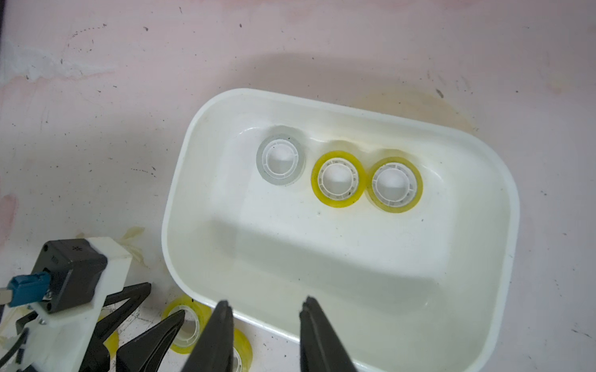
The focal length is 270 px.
The distance from the camera to the point at (257, 148) is 28.1 cm.
From the look of it, the point at (333, 59) is 28.0 cm from the camera.
Seen from the camera, the point at (262, 280) lies at a depth of 27.3 cm.
The estimated depth of the point at (313, 26) from the camera is 28.3 cm.
The scene depth at the point at (524, 221) is 26.2 cm.
